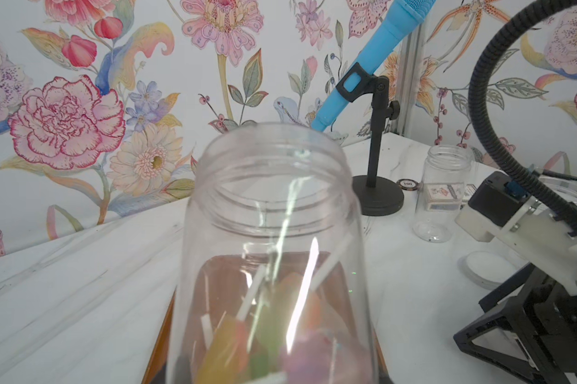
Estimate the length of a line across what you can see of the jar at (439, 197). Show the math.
Real span ≈ 12.9 cm
Edge pixels: (430, 241), (452, 145)
Apparent span = √((452 - 430)² + (241 - 145)²) = 98 px
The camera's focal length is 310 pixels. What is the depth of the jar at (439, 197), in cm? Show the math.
Distance from the camera = focal length · real span / apparent span = 310 · 12.9 / 98 = 40.8 cm
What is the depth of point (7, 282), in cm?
41.8
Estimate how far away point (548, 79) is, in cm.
58.0
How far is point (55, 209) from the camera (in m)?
0.508
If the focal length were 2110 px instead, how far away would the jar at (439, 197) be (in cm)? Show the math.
Distance from the camera = focal length · real span / apparent span = 2110 · 12.9 / 98 = 277.7 cm
